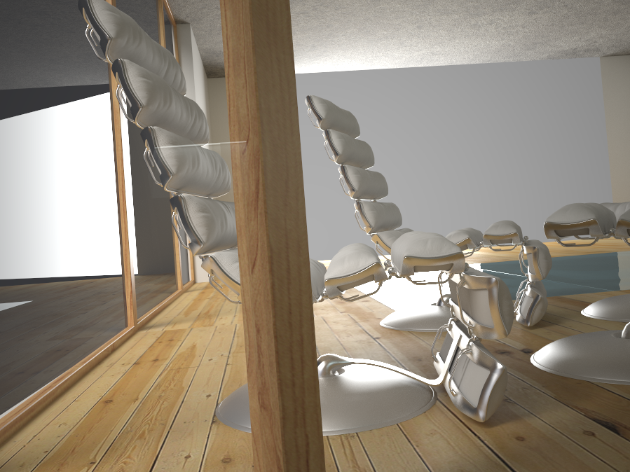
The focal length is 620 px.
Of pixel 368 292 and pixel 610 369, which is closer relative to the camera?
pixel 610 369

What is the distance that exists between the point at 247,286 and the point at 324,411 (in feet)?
2.13

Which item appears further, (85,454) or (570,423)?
(570,423)

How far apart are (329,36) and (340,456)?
19.4ft

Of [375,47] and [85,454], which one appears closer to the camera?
[85,454]

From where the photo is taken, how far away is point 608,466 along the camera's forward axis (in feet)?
3.41

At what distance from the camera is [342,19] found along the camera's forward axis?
6036mm

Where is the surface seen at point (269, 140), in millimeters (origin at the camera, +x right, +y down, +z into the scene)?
(-60, -125, 807)

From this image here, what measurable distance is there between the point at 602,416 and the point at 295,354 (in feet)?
2.60

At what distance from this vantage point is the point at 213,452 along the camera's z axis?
28.7 inches

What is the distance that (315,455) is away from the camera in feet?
2.78

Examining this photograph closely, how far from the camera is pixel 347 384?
57.2 inches

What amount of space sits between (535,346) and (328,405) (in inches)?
36.0

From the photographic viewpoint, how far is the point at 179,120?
71 centimetres

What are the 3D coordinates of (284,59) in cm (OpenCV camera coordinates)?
(-4, -24, 84)

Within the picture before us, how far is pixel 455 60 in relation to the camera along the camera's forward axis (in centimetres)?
797

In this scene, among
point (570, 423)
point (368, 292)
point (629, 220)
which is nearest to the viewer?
point (570, 423)

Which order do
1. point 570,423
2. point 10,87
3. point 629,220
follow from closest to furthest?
point 10,87 < point 570,423 < point 629,220

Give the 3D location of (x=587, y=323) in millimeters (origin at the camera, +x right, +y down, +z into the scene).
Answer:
(1003, 320, 2315)

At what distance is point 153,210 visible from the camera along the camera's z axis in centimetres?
68

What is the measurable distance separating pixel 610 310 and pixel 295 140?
6.41 feet

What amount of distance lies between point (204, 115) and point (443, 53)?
7365mm

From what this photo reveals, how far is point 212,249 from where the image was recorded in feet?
2.43
